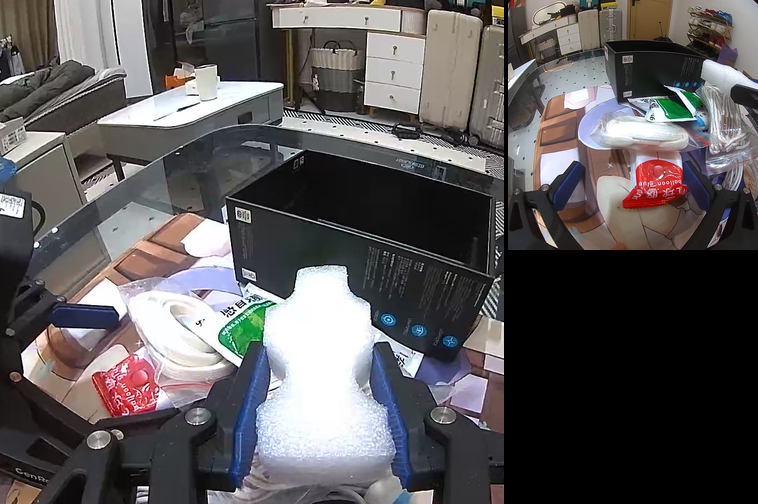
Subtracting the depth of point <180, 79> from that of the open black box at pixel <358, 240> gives -2.184 m.
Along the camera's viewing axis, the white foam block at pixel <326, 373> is 0.093 m out.
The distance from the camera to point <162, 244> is 0.327 m.
